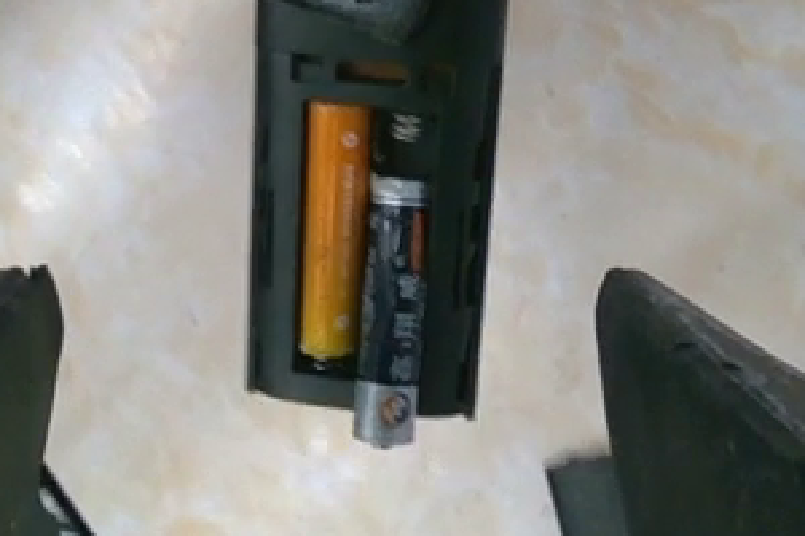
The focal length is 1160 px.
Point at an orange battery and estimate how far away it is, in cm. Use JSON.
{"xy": [336, 188], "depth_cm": 18.2}
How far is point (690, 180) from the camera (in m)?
0.369
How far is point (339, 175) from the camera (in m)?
0.181
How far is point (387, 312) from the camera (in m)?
0.184
